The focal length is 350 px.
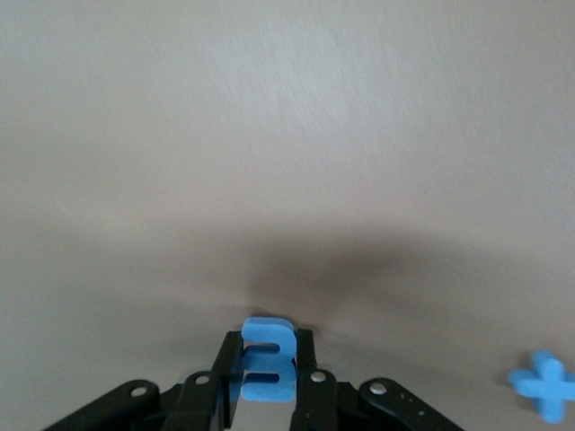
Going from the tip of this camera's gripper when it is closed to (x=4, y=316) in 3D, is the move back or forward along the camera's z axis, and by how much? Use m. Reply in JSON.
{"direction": "forward", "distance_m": 0.019}

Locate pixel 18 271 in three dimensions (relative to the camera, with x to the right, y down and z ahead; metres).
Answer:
(-0.141, 0.027, 0.179)

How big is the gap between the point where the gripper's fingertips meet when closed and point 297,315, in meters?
0.02

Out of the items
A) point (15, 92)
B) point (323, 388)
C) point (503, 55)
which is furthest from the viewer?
point (15, 92)

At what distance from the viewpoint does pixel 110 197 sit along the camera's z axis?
0.17 m

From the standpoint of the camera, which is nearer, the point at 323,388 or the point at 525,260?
the point at 323,388

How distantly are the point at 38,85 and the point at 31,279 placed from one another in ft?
0.32

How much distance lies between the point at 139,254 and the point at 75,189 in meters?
0.04

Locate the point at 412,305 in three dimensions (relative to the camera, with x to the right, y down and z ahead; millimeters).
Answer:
(56, 40, 159)

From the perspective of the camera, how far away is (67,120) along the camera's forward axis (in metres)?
0.17

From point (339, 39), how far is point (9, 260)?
0.20 meters

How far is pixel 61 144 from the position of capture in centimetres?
16.7

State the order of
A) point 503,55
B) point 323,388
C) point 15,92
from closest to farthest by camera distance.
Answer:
point 323,388 < point 503,55 < point 15,92

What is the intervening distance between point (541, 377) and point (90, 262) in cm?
21.6

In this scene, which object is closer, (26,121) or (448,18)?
(448,18)

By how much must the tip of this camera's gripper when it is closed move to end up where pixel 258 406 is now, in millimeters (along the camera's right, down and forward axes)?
(-6, 32, 10)

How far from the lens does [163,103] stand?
15.9 centimetres

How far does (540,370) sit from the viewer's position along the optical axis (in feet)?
0.49

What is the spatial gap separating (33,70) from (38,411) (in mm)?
178

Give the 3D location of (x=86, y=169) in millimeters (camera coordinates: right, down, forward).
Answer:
(-99, -24, 168)

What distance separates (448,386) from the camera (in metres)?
0.16

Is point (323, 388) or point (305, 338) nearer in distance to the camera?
point (323, 388)

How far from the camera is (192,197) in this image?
0.16 m

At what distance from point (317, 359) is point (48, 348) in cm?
14.2

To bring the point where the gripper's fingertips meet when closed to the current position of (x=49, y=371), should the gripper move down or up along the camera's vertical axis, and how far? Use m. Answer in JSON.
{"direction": "down", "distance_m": 0.019}

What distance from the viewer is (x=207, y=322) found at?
0.17 metres

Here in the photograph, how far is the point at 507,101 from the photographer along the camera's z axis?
0.469 ft
